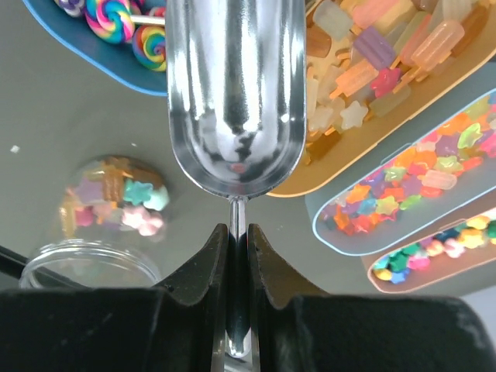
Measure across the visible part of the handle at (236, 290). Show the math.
Physical size ~ 6.0 cm
Edges: (234, 198), (239, 357)
Size in pixels = sqrt((239 - 234)**2 + (357 - 198)**2) = 159 px
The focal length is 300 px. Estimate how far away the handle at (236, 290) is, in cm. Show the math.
Distance = focal length * physical size / size in pixels = 300 * 6.0 / 159 = 11.3 cm
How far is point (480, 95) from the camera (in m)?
0.191
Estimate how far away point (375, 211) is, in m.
0.291
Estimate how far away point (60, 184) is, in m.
0.258
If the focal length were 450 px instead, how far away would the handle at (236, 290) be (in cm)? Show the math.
Distance = focal length * physical size / size in pixels = 450 * 6.0 / 159 = 17.0 cm
